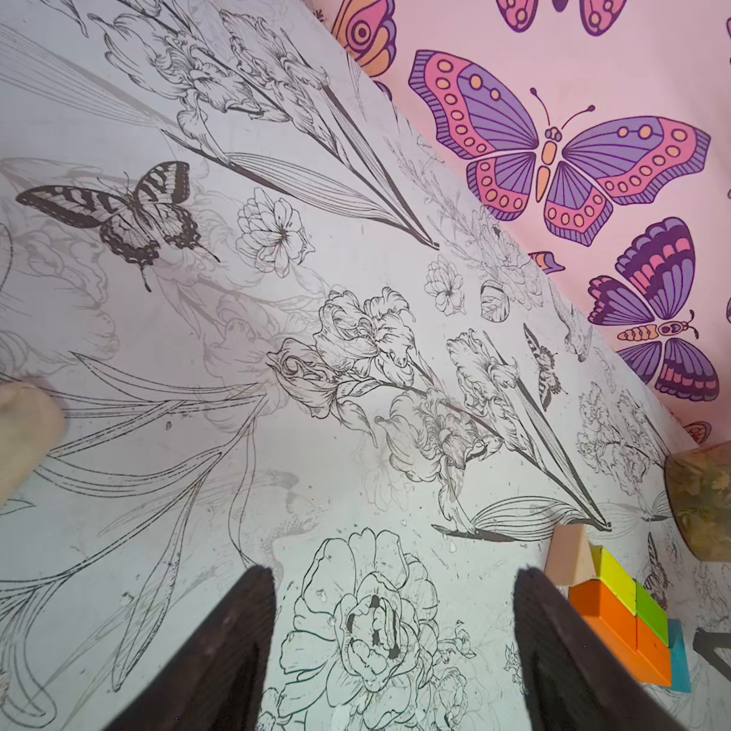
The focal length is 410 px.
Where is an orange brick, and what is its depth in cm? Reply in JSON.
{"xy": [650, 648], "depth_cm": 36.3}
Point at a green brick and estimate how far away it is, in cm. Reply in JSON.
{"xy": [650, 613], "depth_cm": 38.3}
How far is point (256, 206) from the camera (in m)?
0.286
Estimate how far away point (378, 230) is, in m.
0.363
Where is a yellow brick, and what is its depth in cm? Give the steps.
Pixel: (610, 572)
Endpoints: (592, 552), (636, 600)
Span in the image = sqrt((636 - 592)^2 + (600 - 552)^2) = 65 px
Real span: about 6.0 cm
Depth = focal length * real span / span in the image = 410 * 6.0 / 65 = 37.8 cm
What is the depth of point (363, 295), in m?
0.323
